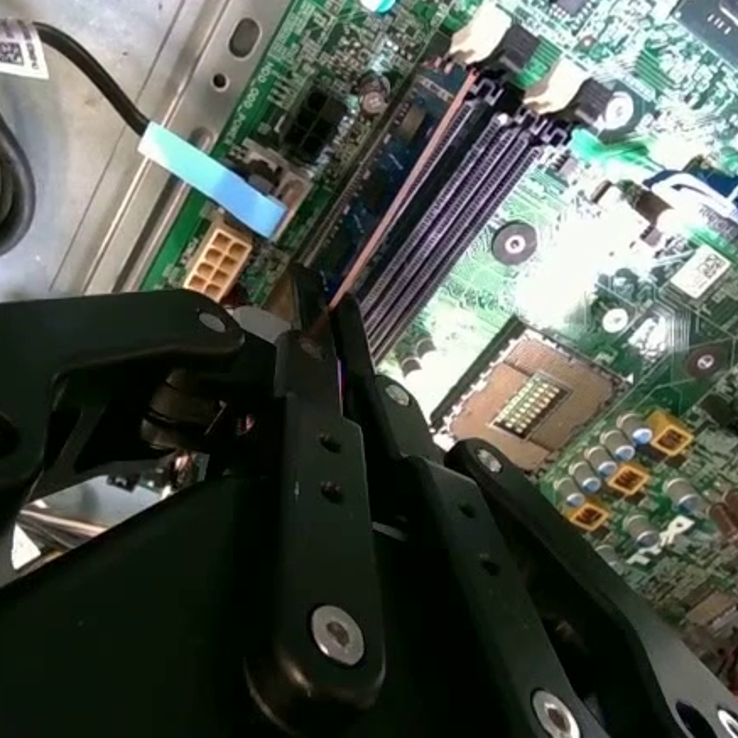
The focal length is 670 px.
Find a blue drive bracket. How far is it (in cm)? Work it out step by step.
Pixel: (225, 188)
Opposite edges: (142, 135), (277, 223)
Size in the image = √((277 − 142)² + (223 − 135)²) = 161 px
Real size ≈ 3.6 cm
Distance from the camera = focal length × real size ÷ size in the image = 670 × 3.6 ÷ 161 = 15.0 cm
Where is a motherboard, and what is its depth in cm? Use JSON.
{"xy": [541, 139], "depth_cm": 15.2}
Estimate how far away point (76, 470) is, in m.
0.100
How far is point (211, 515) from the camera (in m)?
0.081
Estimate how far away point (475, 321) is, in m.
0.188
